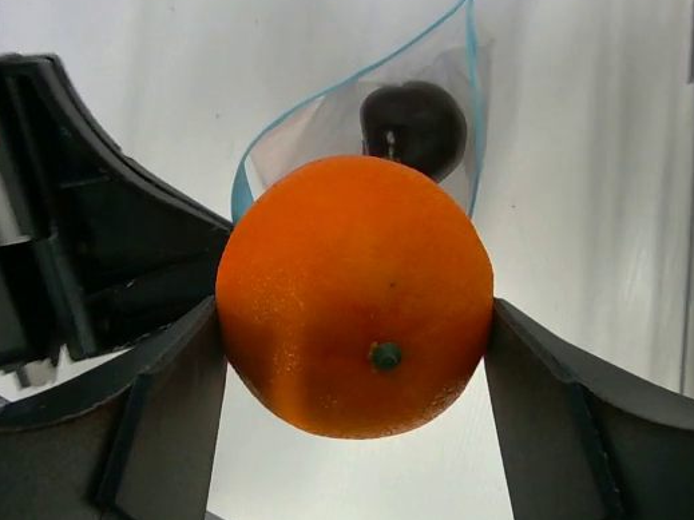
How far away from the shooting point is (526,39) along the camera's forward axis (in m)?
0.319

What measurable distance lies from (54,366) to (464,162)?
26.2 cm

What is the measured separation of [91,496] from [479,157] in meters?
0.309

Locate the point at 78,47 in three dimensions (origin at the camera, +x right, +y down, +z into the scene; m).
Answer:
(-0.253, -0.200, 0.490)

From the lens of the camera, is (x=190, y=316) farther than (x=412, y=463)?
No

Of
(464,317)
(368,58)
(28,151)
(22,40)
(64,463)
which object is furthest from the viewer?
(22,40)

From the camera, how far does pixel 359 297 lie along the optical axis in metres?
0.121

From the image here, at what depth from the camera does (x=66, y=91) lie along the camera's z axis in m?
0.173

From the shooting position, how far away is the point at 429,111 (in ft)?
0.947

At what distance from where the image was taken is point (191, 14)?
0.430m

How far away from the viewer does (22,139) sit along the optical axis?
15.6cm

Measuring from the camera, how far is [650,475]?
2.43 inches

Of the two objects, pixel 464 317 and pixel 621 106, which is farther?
pixel 621 106

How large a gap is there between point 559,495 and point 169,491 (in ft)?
0.232

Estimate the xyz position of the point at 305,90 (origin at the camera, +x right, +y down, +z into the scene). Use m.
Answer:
(-0.031, -0.128, 0.390)

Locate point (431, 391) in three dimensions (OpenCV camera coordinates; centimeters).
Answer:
(2.0, 3.2, 12.7)

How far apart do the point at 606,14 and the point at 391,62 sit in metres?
0.137

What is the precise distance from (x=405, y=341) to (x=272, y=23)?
1.139 feet

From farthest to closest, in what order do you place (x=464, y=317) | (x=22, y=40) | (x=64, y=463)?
(x=22, y=40) > (x=464, y=317) > (x=64, y=463)

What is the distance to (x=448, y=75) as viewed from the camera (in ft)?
1.123

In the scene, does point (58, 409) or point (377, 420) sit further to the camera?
point (377, 420)

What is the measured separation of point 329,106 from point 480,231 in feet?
0.471

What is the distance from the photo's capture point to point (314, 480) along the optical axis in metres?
0.417
